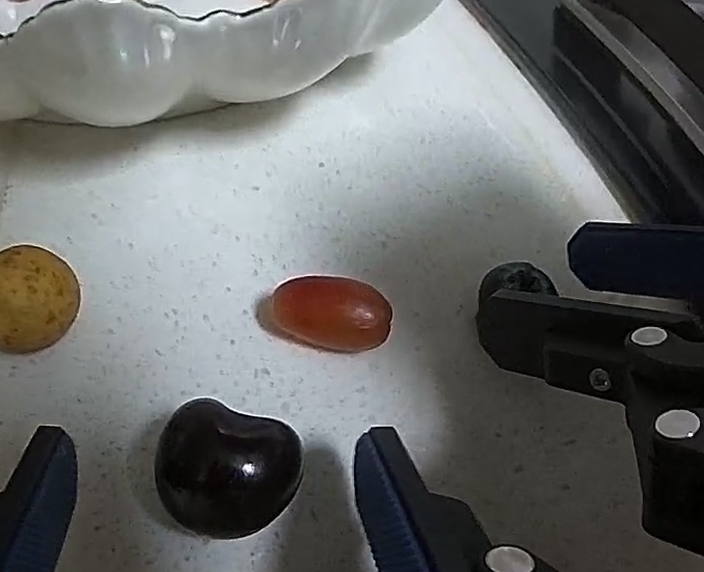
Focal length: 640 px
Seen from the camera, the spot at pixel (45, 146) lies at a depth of 0.19m.
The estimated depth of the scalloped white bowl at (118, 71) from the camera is 0.14m.
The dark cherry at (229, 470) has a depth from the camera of 0.11m.
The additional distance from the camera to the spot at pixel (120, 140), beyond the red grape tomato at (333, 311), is 0.05m.
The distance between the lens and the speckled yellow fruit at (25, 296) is 0.13m.
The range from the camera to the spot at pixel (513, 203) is 0.20m.
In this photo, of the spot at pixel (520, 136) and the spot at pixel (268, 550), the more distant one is the spot at pixel (520, 136).
